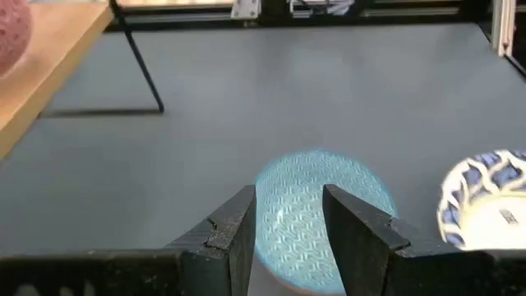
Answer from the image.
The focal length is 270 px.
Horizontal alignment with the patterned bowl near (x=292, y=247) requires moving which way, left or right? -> right
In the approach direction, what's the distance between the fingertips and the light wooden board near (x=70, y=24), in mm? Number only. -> 152
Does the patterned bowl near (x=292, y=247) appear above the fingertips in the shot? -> no
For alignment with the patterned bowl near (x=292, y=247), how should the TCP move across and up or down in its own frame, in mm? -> right by 11; down by 85
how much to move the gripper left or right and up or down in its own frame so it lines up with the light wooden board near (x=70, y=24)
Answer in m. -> left by 0.178; up by 0.080
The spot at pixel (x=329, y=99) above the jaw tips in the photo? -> yes
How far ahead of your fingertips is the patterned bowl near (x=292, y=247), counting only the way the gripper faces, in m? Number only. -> 0.070
